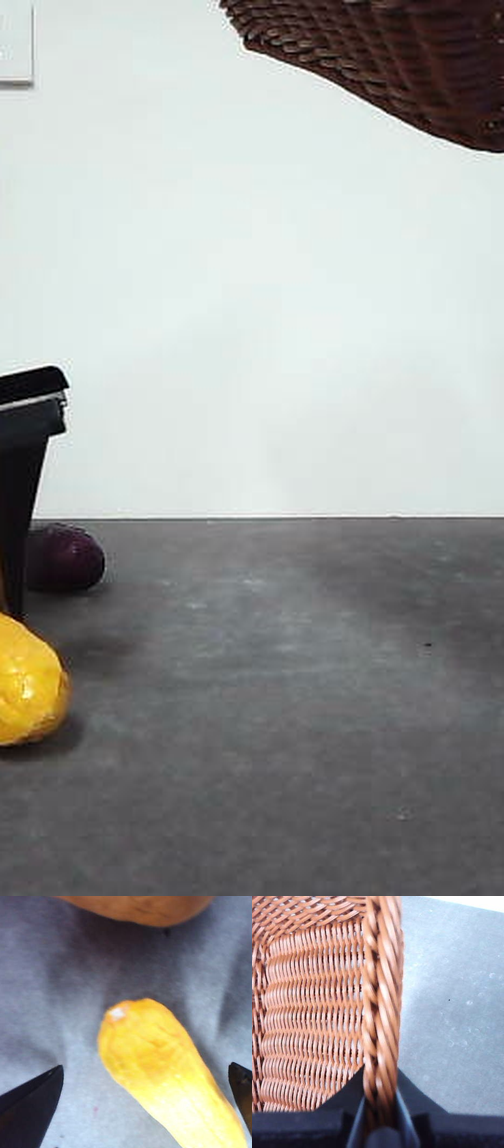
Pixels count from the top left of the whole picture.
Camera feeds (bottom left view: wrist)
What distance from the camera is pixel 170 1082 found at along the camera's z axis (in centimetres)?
10.4

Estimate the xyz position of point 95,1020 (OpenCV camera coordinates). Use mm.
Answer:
(-17, -1, 138)

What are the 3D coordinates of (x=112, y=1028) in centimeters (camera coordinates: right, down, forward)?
(-0.6, 0.3, 10.8)

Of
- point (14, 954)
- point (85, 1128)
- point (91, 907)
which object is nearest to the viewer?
point (91, 907)

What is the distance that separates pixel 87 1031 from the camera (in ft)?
0.455

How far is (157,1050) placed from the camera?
101mm

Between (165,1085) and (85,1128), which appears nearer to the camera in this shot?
(165,1085)

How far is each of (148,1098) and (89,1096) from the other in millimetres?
53

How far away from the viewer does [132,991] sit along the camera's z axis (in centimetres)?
13.7

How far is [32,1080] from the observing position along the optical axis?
0.370ft

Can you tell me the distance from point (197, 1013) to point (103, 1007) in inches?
2.24

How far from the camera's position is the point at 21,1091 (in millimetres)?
102

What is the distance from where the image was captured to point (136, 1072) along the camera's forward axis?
4.08 inches

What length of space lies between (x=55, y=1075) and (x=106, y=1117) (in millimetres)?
54

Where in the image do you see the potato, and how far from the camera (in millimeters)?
[137, 906], 83 millimeters

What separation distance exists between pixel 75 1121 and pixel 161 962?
4.24 inches

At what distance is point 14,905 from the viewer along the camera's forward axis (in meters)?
0.117

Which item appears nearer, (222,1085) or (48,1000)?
(48,1000)

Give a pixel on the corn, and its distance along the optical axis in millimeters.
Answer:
(164,1075), 103 millimeters
